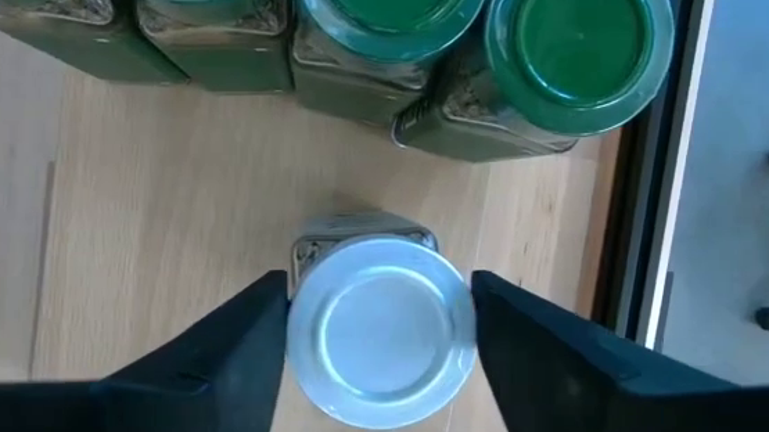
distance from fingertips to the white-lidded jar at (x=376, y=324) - 1.2 centimetres.
